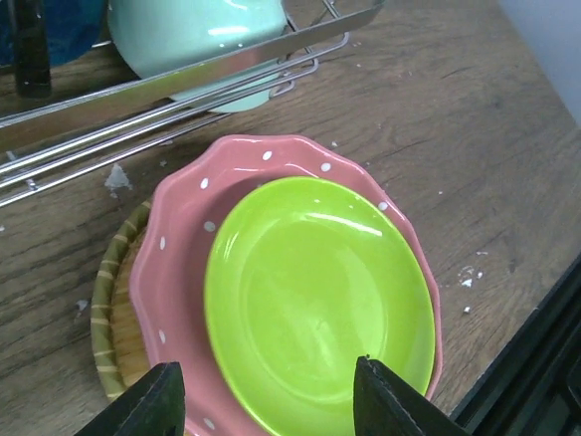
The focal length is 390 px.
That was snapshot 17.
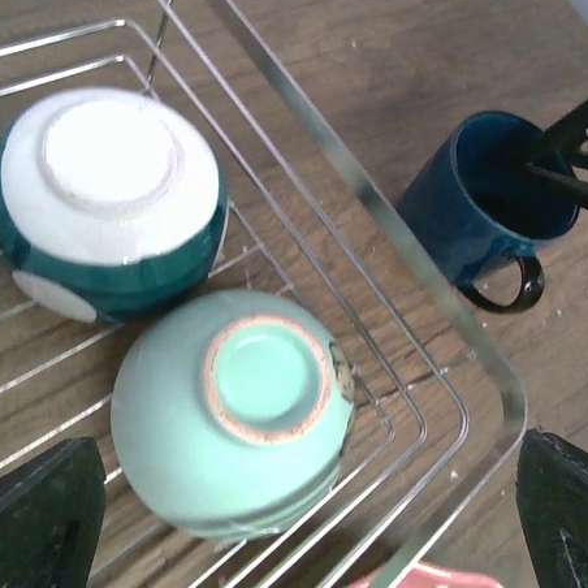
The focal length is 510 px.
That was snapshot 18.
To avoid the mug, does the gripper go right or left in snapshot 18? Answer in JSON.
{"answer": "left"}
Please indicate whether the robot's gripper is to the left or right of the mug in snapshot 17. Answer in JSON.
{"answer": "right"}
